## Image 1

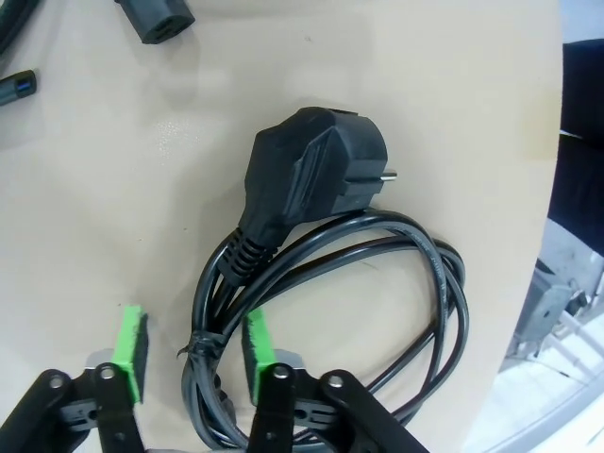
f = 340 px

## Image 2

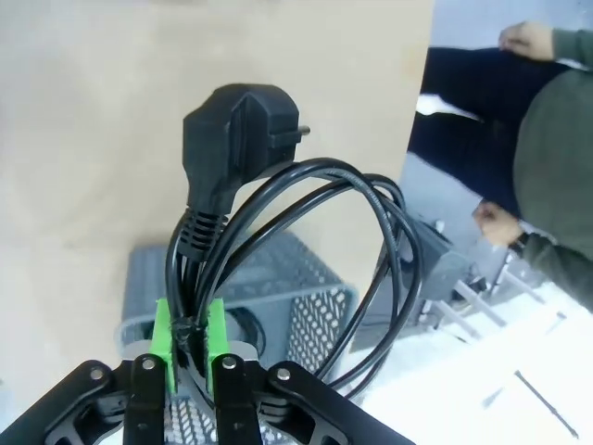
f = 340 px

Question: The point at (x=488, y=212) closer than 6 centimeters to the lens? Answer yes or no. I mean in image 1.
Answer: no

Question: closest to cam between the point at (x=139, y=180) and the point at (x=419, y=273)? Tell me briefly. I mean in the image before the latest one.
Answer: Should be the point at (x=139, y=180).

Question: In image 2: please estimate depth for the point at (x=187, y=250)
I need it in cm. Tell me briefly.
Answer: I'd estimate 13.4 centimeters.

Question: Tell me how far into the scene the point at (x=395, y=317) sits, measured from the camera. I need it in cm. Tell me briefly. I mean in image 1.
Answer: The depth is 15.4 centimeters.

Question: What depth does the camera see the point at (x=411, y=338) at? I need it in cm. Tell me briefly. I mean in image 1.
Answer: That's 15.7 centimeters.

